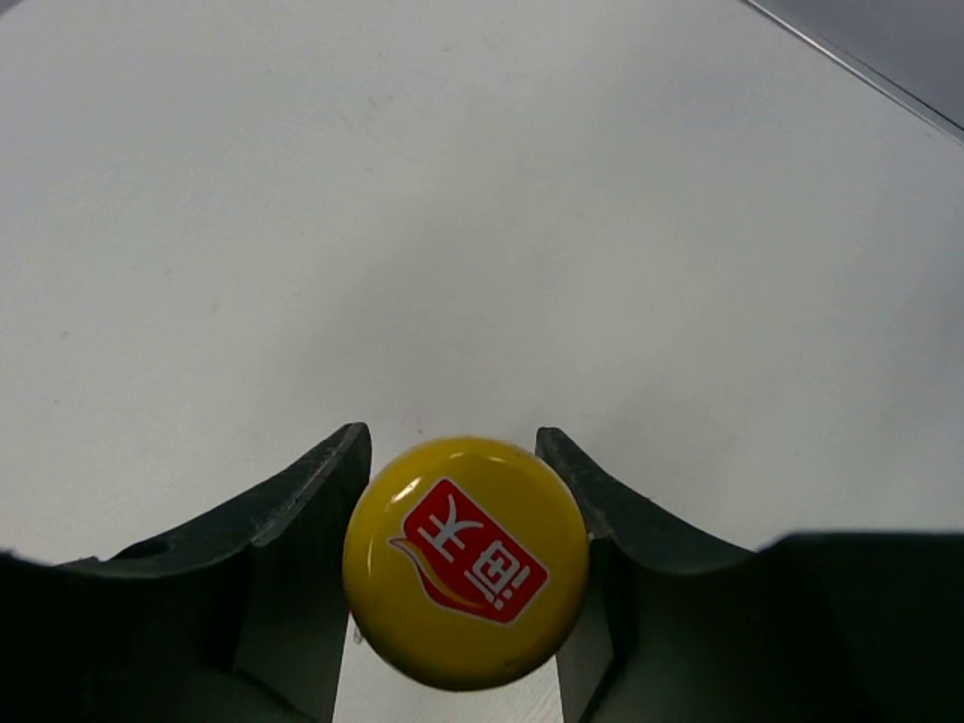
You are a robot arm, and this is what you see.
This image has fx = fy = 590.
I'm about to grab the yellow cap. How wide is it, in cm? -> about 3.5 cm
